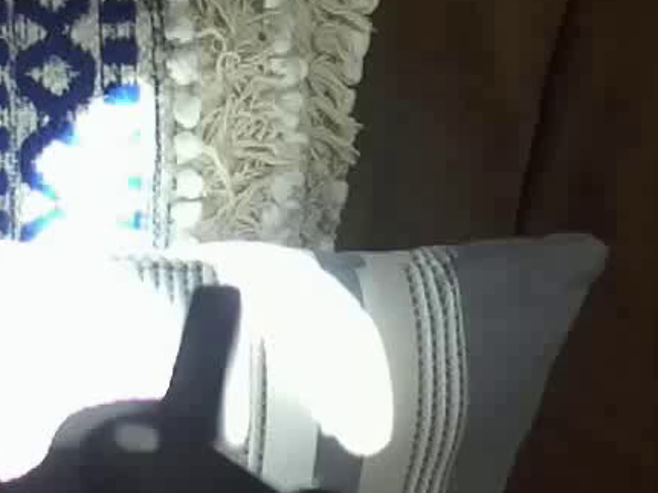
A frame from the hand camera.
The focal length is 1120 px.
**Question:** When you look at this photo, can you tell me which of the two, point (480, 168) or point (147, 206), is positioned farther away from the camera that took it?
**Answer:** Point (480, 168).

**Question:** In this image, which is closer: point (606, 333) or point (292, 364)?
**Answer:** Point (292, 364).

**Question:** which is deeper point (295, 130) or point (81, 370)
**Answer:** Point (295, 130).

**Question:** In this picture, how far from the camera is point (316, 55), in metres?
**Answer:** 0.603 m.

